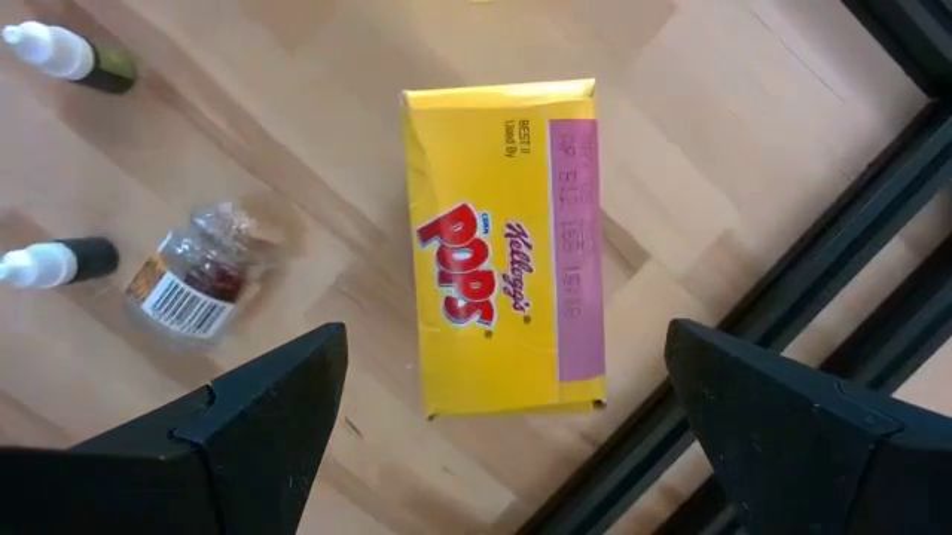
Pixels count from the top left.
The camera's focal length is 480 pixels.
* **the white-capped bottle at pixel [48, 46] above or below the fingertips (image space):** Above
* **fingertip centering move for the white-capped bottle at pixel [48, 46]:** Left 6.3 inches, up 2.7 inches
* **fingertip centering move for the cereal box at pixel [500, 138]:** Left 0.2 inches, up 1.8 inches
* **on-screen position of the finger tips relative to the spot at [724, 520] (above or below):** Above
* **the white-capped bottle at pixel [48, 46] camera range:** 6.6 inches
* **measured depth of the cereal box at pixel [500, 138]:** 3.8 inches
